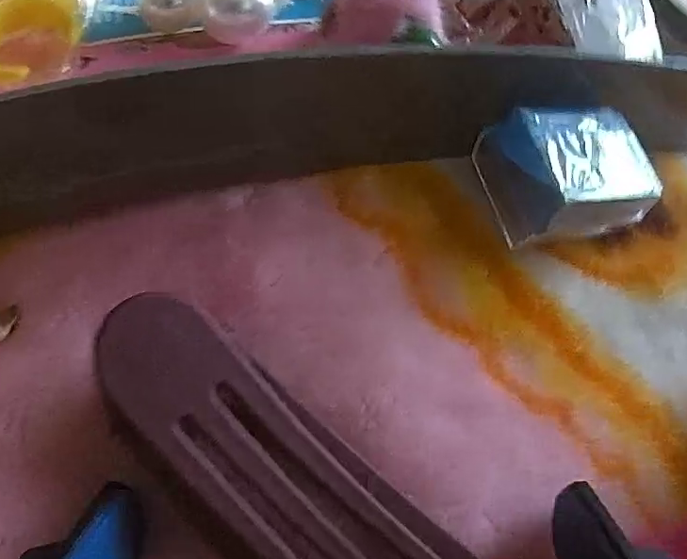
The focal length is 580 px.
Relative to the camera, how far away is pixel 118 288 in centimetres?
12.3

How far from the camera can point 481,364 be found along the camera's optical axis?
0.424ft

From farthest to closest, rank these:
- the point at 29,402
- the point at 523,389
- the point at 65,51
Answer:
1. the point at 65,51
2. the point at 523,389
3. the point at 29,402

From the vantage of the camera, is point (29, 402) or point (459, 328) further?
point (459, 328)

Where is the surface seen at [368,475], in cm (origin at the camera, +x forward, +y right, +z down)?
(10.8, 0.5, 3.8)

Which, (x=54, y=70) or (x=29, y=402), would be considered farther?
(x=54, y=70)

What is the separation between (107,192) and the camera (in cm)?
12.5

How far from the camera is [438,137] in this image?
0.147 m

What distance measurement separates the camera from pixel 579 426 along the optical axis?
0.126 metres

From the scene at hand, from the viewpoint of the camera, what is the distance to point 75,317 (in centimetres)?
11.9

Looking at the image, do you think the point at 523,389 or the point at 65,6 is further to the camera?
the point at 65,6

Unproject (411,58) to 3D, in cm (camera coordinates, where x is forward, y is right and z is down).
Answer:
(12.0, 1.5, -4.8)

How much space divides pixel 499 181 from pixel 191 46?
0.102 meters

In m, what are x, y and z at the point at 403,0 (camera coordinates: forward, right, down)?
(0.141, 0.016, -0.074)

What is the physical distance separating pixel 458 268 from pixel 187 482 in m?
0.082

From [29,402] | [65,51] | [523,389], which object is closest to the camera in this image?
[29,402]

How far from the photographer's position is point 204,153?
126 mm

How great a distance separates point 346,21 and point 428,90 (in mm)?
31

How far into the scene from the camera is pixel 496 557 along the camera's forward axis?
0.346 feet

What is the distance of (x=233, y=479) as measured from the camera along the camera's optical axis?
9.9 centimetres

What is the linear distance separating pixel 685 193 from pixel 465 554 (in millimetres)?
154

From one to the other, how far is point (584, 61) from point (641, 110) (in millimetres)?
41

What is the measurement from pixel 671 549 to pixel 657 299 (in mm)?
73
